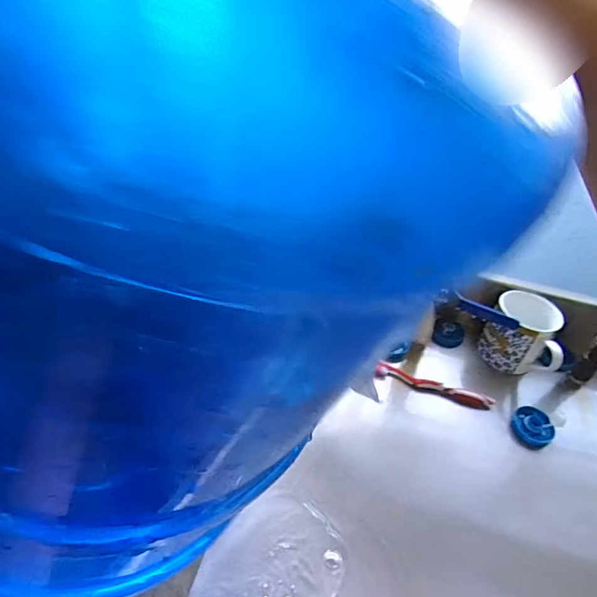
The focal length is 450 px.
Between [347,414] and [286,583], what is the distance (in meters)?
0.231

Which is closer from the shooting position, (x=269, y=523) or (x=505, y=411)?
(x=269, y=523)

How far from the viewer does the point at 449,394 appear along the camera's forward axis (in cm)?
64.6

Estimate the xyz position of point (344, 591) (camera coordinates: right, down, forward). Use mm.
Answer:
(48, 304, 463)

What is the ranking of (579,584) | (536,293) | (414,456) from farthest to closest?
(536,293)
(414,456)
(579,584)

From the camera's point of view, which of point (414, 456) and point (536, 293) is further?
point (536, 293)

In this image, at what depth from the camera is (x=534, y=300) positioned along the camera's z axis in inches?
27.06

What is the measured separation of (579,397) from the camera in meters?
0.687

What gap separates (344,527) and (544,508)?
1.254 feet

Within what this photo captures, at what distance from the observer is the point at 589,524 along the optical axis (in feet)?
2.146

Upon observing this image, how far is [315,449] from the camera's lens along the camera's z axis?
1.872ft

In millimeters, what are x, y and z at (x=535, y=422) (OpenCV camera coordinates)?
(329, 172, 619)

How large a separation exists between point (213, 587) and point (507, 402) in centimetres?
50.9

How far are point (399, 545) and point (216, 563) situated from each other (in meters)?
0.199

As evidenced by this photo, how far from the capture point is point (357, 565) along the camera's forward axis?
47.9cm

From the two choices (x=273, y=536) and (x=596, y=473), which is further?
(x=596, y=473)

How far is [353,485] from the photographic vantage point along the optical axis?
0.538 m

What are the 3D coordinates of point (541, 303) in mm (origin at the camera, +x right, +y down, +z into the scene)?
(370, 8, 679)

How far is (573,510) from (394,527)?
0.351 meters

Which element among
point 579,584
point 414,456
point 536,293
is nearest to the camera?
point 579,584

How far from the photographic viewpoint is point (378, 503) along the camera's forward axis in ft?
1.714

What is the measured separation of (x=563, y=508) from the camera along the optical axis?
0.675 meters

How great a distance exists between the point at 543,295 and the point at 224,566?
57.3cm
